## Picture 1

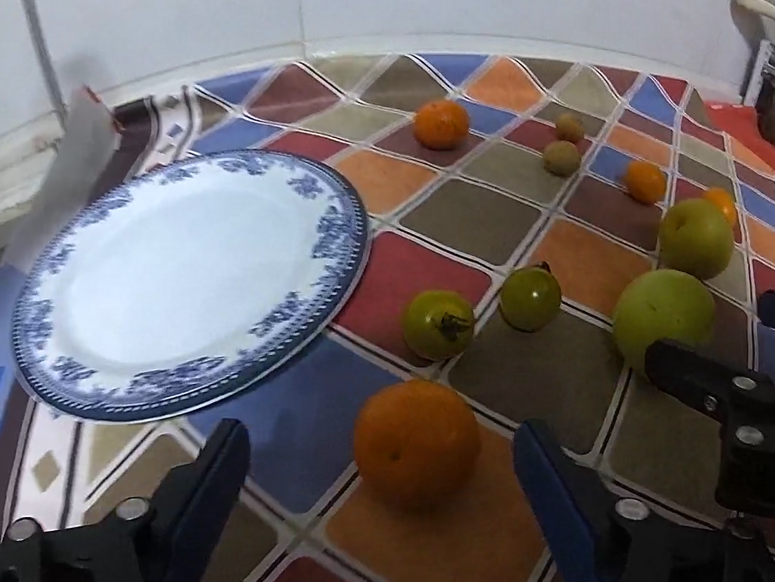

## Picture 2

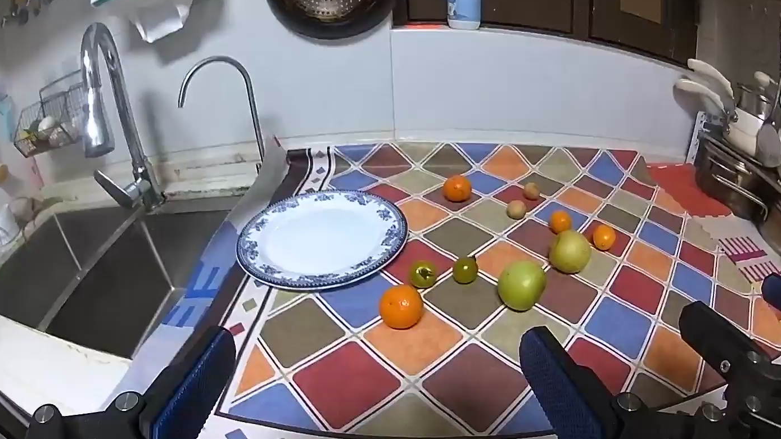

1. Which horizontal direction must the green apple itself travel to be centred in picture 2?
Left
